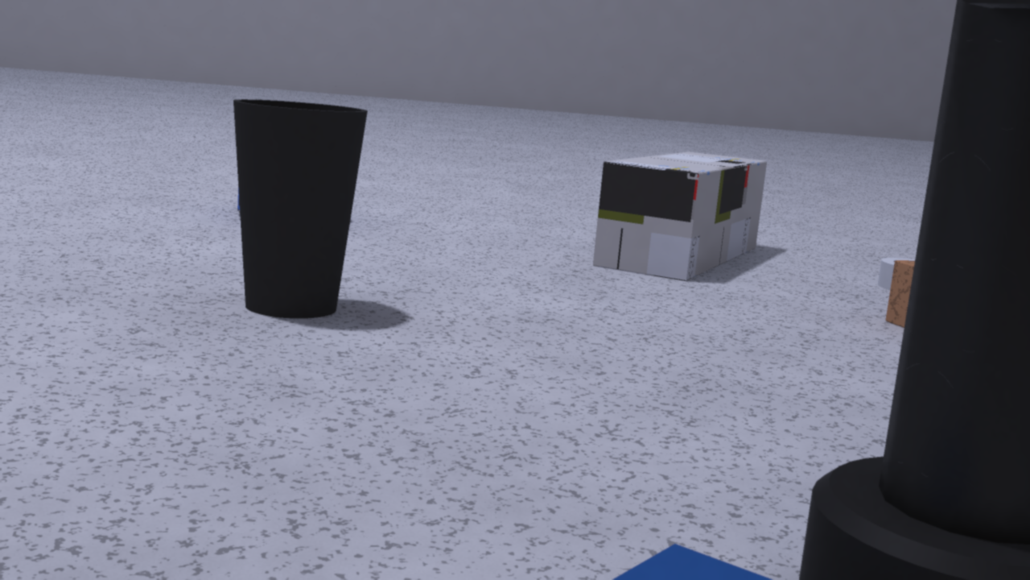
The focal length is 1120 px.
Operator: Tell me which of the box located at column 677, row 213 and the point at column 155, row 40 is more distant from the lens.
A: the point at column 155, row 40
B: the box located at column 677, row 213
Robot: A: the point at column 155, row 40
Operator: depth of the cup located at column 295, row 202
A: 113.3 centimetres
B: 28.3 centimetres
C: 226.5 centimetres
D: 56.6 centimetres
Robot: D: 56.6 centimetres
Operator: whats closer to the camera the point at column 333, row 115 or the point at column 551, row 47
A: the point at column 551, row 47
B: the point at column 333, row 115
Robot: B: the point at column 333, row 115
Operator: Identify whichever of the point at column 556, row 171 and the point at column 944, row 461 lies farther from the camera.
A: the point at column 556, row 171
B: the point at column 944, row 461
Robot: A: the point at column 556, row 171
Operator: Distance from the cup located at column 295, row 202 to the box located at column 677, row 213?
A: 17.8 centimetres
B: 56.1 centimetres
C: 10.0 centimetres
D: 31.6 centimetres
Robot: D: 31.6 centimetres
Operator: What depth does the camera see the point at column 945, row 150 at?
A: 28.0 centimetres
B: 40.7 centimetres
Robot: A: 28.0 centimetres
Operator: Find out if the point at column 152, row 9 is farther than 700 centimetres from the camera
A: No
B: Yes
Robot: A: No
